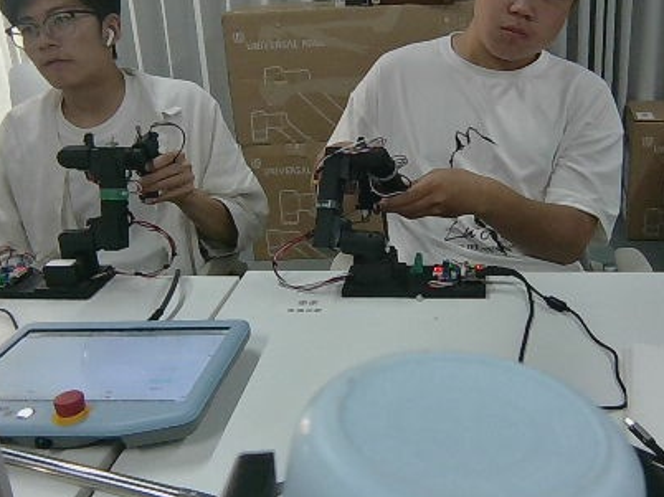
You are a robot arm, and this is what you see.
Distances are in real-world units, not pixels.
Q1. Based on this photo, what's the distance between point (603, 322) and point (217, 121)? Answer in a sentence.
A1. distance from point (603, 322) to point (217, 121) is roughly 884 mm

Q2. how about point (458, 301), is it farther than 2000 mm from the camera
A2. no

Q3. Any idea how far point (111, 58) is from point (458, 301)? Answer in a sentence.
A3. Point (458, 301) lies at a distance from point (111, 58) of about 842 mm.

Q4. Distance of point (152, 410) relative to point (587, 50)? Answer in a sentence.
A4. The distance from point (587, 50) to point (152, 410) is 2768 mm.

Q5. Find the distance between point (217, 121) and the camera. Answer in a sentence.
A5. The camera sees point (217, 121) at a depth of 1526 mm.

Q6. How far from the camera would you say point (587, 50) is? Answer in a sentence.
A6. The camera depth at point (587, 50) is 3067 mm.

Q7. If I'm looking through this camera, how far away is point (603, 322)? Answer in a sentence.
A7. The camera is separated from point (603, 322) by 936 mm.

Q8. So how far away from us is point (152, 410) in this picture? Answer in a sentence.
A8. The z-distance from the camera to point (152, 410) is 785 mm.

